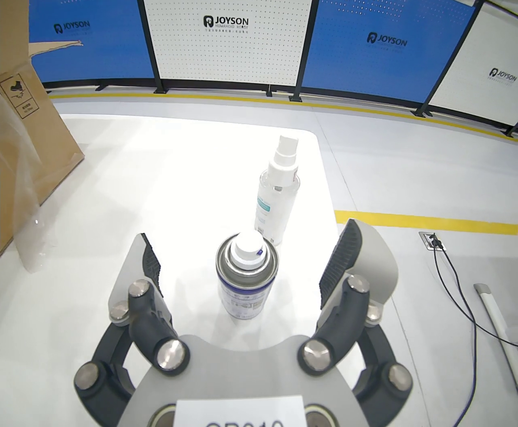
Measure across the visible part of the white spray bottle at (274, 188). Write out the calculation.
True size ≈ 3.8 cm
Edge pixels: (259, 183), (296, 195)
Size in the image = √((296 − 259)² + (195 − 183)²) = 39 px
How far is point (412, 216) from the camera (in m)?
1.142
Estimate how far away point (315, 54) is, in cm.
180.9
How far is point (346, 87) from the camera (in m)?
2.020
